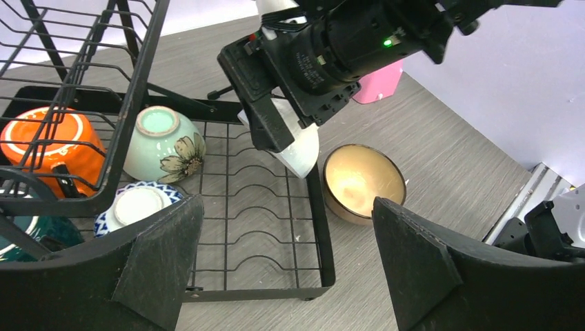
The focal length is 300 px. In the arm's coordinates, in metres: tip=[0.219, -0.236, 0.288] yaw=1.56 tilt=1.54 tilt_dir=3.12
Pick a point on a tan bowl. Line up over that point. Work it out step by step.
Tan bowl: pixel (362, 176)
Spot straight below the gripper: (243, 317)
Error right in the picture ≈ 0.172 m
Error up in the picture ≈ 0.212 m
Picture right, in the arm's axes = (cos(yaw), sin(yaw)) = (cos(1.56), sin(1.56)) = (0.011, 1.000)
Picture up, in the arm's axes = (-sin(yaw), cos(yaw)) = (-1.000, 0.011)
Move = error right × picture right + error up × picture up = 0.172 × (0.011, 1.000) + 0.212 × (-1.000, 0.011) = (-0.210, 0.174) m
Target = tip + move = (0.219, -0.236) + (-0.210, 0.174) = (0.009, -0.062) m
Length of the move = √((-0.210)² + 0.174²) = 0.273 m
Lined up already (within 0.02 m)? 0.273 ≥ 0.02, so no
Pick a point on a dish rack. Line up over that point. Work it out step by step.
Dish rack: pixel (283, 223)
Spot straight below the gripper: (243, 317)
Error right in the picture ≈ 0.046 m
Error up in the picture ≈ 0.125 m
Picture right, in the arm's axes = (cos(yaw), sin(yaw)) = (cos(1.56), sin(1.56)) = (0.011, 1.000)
Picture up, in the arm's axes = (-sin(yaw), cos(yaw)) = (-1.000, 0.011)
Move = error right × picture right + error up × picture up = 0.046 × (0.011, 1.000) + 0.125 × (-1.000, 0.011) = (-0.124, 0.047) m
Target = tip + move = (0.219, -0.236) + (-0.124, 0.047) = (0.095, -0.189) m
Length of the move = √((-0.124)² + 0.047²) = 0.133 m
Lined up already (within 0.02 m)? 0.133 ≥ 0.02, so no
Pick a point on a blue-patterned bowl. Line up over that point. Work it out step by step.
Blue-patterned bowl: pixel (143, 196)
Spot straight below the gripper: (243, 317)
Error right in the picture ≈ -0.129 m
Error up in the picture ≈ 0.103 m
Picture right, in the arm's axes = (cos(yaw), sin(yaw)) = (cos(1.56), sin(1.56)) = (0.011, 1.000)
Picture up, in the arm's axes = (-sin(yaw), cos(yaw)) = (-1.000, 0.011)
Move = error right × picture right + error up × picture up = -0.129 × (0.011, 1.000) + 0.103 × (-1.000, 0.011) = (-0.104, -0.128) m
Target = tip + move = (0.219, -0.236) + (-0.104, -0.128) = (0.115, -0.364) m
Length of the move = √((-0.104)² + (-0.128)²) = 0.165 m
Lined up already (within 0.02 m)? 0.165 ≥ 0.02, so no
